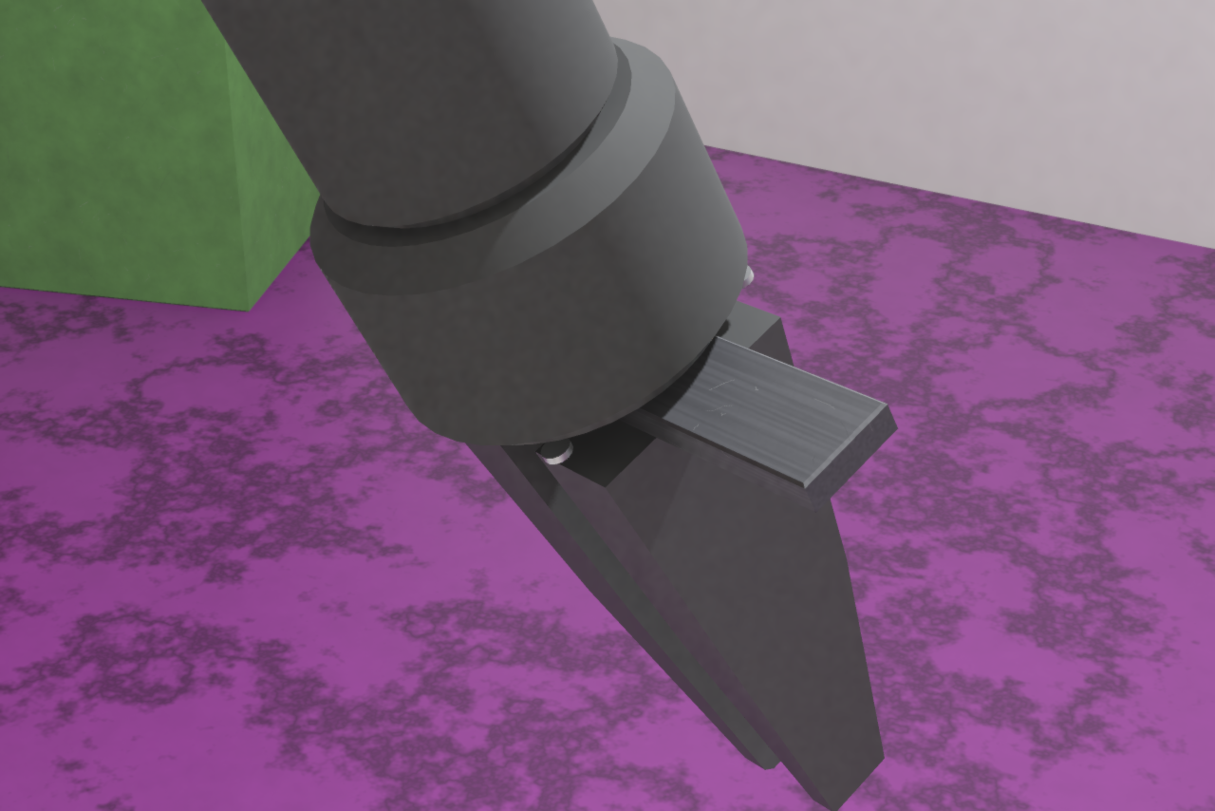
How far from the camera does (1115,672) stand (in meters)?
2.253

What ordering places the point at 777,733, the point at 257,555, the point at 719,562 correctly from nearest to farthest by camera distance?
the point at 719,562, the point at 777,733, the point at 257,555

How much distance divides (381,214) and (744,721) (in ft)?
0.494

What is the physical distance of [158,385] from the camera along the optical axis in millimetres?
2821

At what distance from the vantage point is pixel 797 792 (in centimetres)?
207.3

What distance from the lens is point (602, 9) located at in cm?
358.8

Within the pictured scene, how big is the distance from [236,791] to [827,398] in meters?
1.867

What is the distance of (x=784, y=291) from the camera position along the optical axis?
10.149 feet

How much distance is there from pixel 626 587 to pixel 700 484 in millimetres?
46

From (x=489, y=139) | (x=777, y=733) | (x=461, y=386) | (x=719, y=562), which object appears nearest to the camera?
(x=489, y=139)

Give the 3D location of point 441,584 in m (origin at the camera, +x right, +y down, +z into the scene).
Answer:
(-0.197, 0.213, 2.397)

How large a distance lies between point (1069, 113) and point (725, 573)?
3051 mm

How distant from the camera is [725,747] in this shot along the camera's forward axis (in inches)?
84.05

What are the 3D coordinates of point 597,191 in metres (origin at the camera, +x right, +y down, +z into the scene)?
(-0.001, -0.030, 0.284)

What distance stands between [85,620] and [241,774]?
0.352m

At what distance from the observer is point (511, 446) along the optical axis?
1.099ft

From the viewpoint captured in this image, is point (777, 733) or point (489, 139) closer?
point (489, 139)

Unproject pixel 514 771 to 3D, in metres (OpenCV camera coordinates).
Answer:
(-0.098, 0.382, 2.099)

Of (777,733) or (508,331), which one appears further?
(777,733)

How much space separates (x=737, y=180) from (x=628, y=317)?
10.511 ft

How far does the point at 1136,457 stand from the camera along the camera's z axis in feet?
8.742

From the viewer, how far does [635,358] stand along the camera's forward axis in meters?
0.297

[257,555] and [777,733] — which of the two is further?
[257,555]
